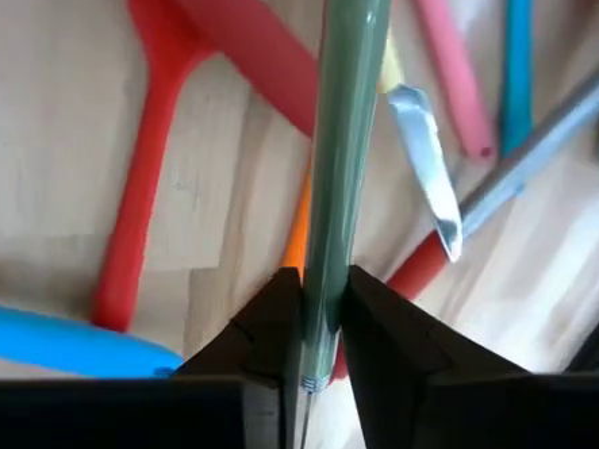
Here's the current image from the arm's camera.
How far is the slim grey-green utensil handle at (342, 137) from me, looking through this camera?
7.6 cm
What's the distance to the surface at (567, 71) from the camera position?
23.1 cm
depth from camera for the surface at (248, 16)
13.6 cm
